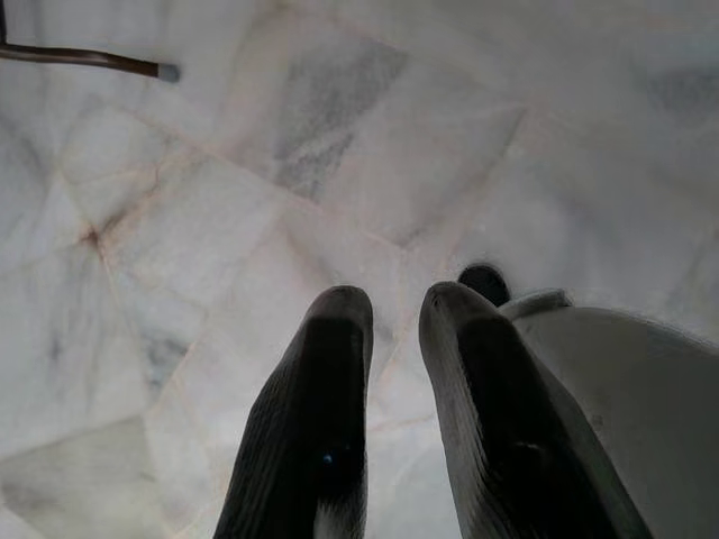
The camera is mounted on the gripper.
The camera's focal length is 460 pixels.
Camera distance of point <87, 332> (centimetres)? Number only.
80.6
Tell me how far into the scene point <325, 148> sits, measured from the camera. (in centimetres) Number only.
67.9
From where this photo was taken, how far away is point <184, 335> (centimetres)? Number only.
75.0
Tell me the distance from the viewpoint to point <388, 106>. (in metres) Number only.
0.654
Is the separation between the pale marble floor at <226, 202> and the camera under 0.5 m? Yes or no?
no
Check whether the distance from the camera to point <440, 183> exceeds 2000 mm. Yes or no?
no
